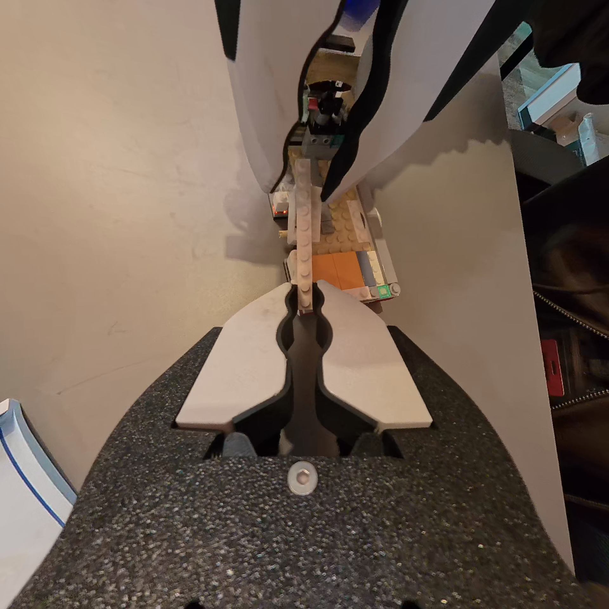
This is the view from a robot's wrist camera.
- depth check: the surface at (475, 101) beyond the surface at (175, 291)? True or false?
- True.
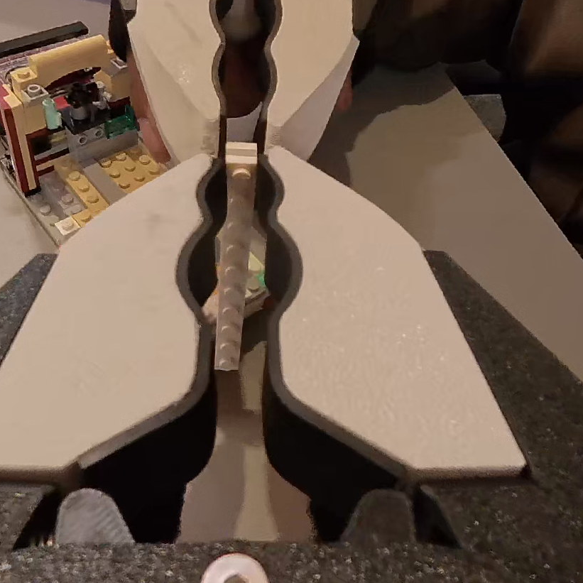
- depth check: the surface at (388, 18) beyond the surface at (231, 342)? True or false?
- True.
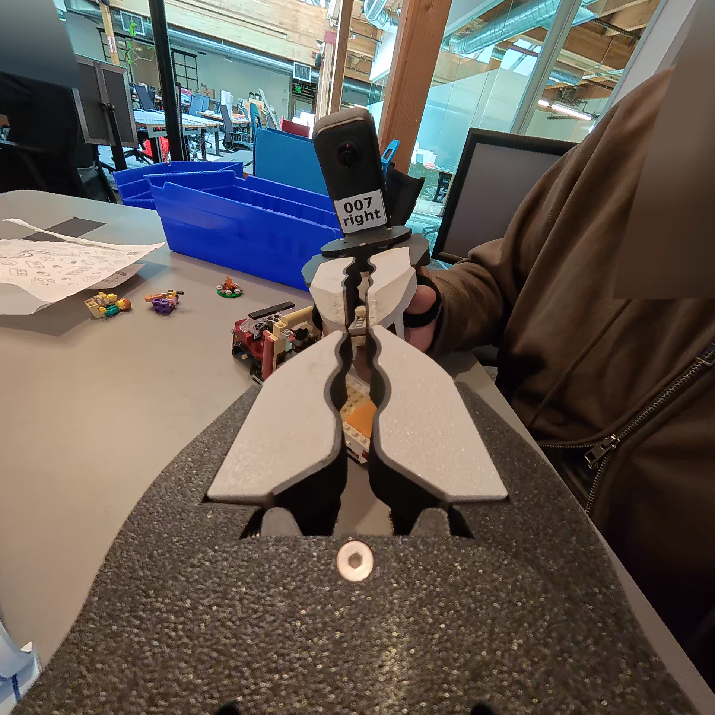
- depth check: the surface at (206, 374) beyond the surface at (550, 130)? True or false?
- False.
